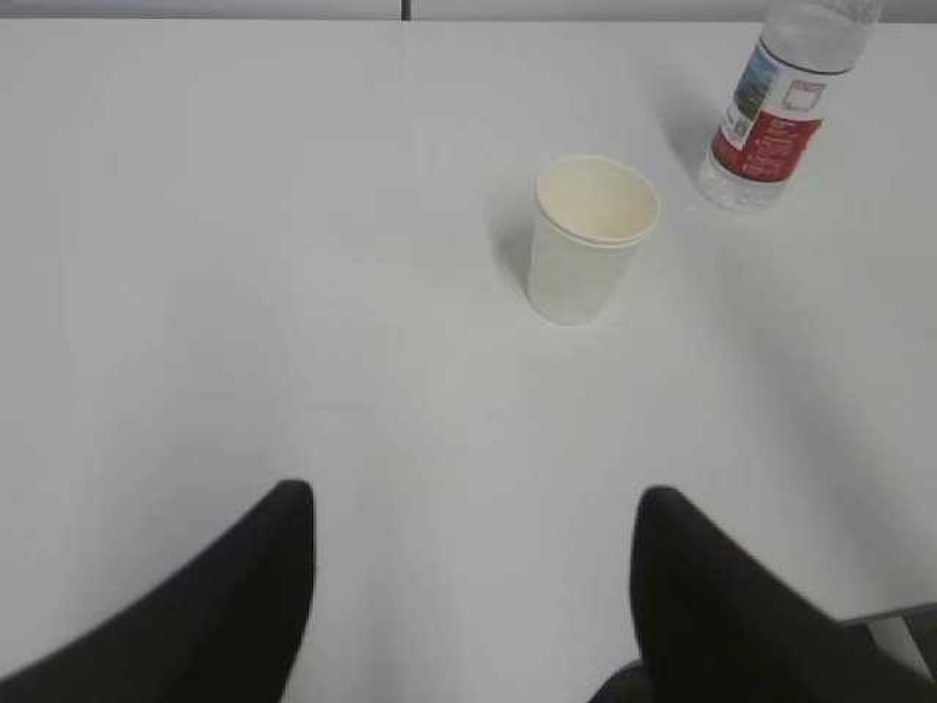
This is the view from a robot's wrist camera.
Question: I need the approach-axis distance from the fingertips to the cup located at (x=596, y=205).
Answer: 34.3 cm.

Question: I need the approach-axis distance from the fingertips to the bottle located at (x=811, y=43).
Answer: 38.2 cm.

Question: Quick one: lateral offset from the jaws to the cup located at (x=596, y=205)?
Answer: Right by 7.4 cm.

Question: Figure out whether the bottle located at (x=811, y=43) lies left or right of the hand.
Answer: Right.

